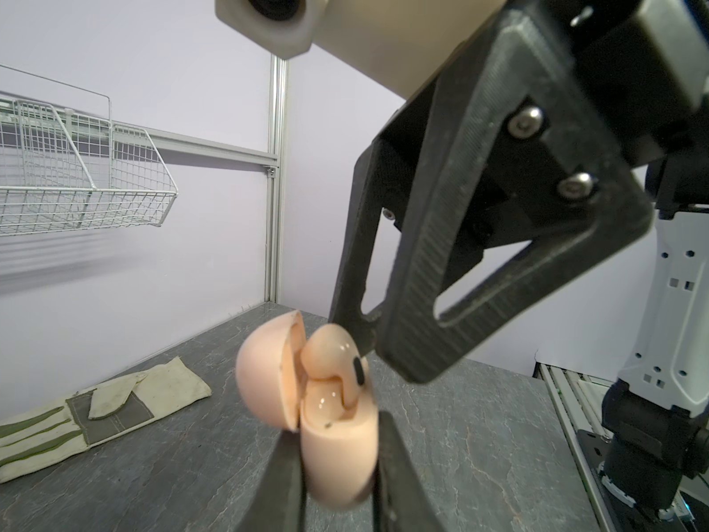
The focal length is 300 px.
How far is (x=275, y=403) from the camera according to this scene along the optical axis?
0.072 meters

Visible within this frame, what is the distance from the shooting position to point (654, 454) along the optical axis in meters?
0.360

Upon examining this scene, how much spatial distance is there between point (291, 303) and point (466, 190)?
2.963 ft

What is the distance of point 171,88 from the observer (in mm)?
528

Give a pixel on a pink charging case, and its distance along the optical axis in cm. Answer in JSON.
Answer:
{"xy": [339, 460], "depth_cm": 6.9}

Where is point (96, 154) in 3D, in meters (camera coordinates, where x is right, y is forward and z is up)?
(-0.397, 0.427, 0.161)

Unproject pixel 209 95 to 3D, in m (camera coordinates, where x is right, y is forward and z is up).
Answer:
(-0.312, 0.611, 0.341)

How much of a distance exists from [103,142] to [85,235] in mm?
143

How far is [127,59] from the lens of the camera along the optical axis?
1.482ft

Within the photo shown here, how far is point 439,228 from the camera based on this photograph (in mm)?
69

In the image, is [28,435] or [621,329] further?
[621,329]

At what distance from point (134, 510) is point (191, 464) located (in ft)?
0.217

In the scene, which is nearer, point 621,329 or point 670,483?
point 670,483

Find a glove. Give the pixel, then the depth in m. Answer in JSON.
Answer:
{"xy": [86, 415], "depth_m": 0.392}

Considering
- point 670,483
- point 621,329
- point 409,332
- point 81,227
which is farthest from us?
point 621,329

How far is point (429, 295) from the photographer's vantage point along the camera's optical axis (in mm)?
70

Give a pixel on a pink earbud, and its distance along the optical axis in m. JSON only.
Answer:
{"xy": [332, 357], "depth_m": 0.084}

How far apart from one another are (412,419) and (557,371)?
0.406 m

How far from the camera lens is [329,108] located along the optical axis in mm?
790

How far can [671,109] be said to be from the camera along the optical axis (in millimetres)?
76
